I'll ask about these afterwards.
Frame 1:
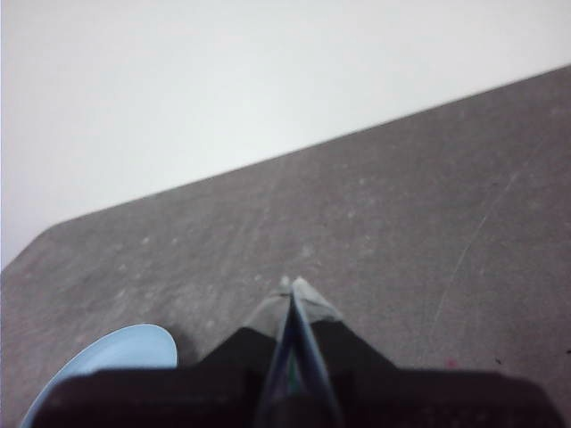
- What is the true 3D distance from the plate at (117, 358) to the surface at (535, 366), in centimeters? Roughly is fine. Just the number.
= 46
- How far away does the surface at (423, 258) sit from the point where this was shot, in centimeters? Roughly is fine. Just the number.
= 45
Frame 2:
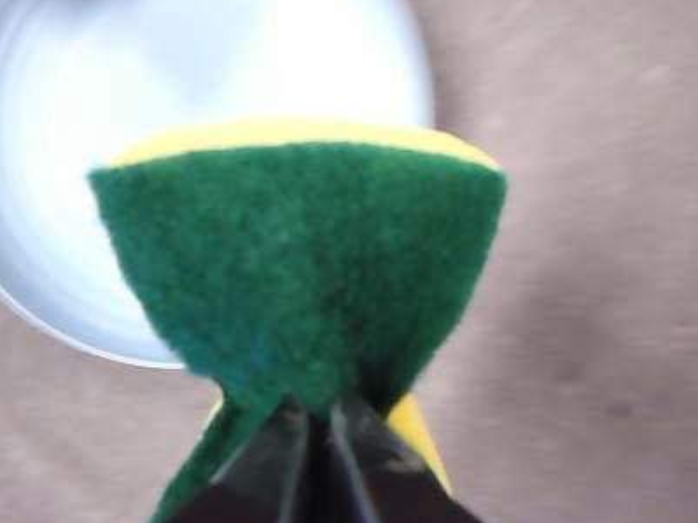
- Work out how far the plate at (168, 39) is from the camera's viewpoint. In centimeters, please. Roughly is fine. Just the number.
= 39
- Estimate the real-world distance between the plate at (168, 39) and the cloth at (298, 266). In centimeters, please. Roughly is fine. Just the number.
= 29
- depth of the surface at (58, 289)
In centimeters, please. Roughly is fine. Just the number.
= 33
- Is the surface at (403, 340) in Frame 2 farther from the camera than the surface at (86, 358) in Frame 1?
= no
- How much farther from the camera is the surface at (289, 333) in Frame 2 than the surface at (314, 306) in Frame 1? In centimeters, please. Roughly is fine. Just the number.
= 2
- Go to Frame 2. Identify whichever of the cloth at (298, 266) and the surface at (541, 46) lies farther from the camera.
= surface at (541, 46)
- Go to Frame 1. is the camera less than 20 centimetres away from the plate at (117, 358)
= no
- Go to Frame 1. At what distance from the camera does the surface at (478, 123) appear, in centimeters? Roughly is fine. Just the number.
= 63
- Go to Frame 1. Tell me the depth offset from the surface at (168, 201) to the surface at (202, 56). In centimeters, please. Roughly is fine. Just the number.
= -13
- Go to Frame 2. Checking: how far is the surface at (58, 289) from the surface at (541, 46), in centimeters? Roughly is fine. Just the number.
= 26
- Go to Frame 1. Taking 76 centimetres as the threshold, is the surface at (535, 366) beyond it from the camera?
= no
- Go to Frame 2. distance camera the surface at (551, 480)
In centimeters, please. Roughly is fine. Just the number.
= 32
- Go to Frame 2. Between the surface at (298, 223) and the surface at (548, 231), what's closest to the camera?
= surface at (298, 223)
